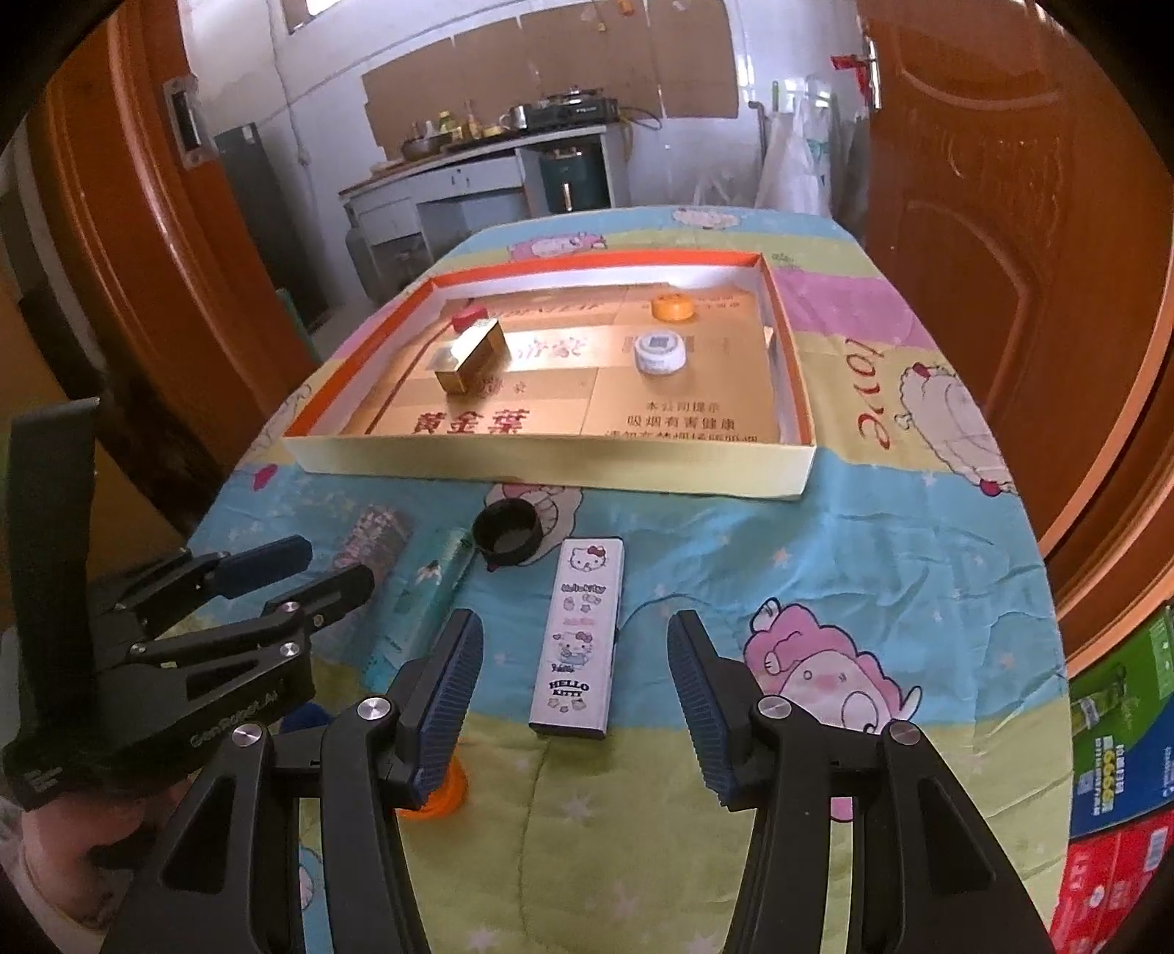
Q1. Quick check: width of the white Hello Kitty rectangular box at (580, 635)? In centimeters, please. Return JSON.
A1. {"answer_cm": 2.5}

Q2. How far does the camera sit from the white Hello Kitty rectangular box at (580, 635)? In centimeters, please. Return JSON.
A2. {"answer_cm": 15.4}

